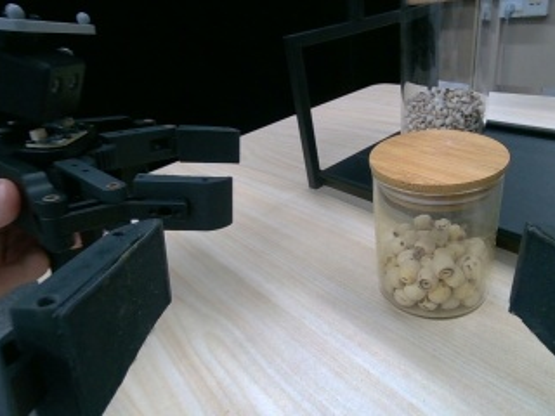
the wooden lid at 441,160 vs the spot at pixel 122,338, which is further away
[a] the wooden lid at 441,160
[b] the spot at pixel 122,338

a

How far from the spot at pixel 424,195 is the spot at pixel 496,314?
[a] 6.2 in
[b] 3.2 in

b

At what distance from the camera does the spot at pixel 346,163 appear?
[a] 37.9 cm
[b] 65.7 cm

a

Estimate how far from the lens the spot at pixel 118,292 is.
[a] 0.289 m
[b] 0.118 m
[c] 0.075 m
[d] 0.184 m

c

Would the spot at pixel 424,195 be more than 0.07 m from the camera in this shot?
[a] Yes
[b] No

a

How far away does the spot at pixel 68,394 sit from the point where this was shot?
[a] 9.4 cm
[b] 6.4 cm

b

